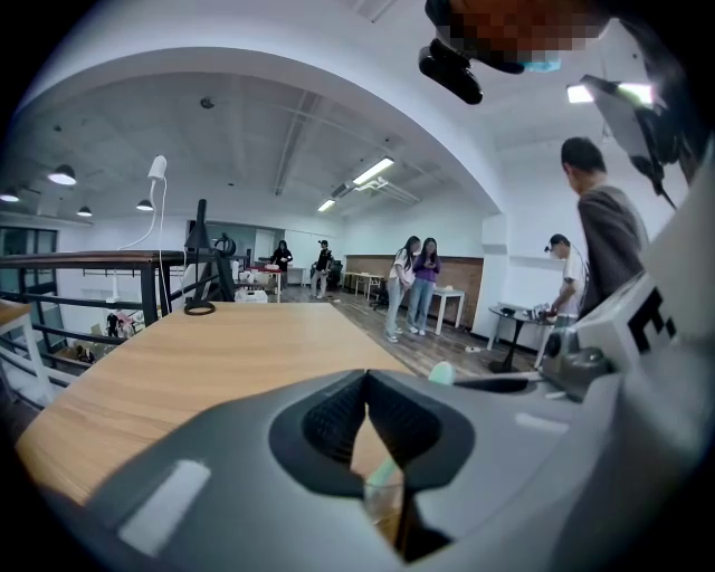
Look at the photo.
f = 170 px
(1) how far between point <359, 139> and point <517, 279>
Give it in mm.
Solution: Around 3596 millimetres.
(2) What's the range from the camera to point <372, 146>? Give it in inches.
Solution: 103 inches.
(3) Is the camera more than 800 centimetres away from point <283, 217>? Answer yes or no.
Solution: No.
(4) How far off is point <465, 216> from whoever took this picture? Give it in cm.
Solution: Depth: 279 centimetres.
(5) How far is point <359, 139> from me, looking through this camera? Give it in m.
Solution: It's 2.46 metres away.
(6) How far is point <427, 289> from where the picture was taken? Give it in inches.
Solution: It's 97 inches away.
